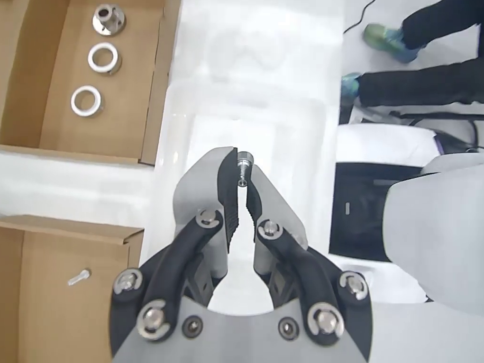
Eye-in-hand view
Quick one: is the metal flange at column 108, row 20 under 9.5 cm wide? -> Yes.
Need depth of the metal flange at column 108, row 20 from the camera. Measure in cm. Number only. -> 35.6
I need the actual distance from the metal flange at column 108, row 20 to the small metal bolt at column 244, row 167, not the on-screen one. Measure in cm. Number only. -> 39.4
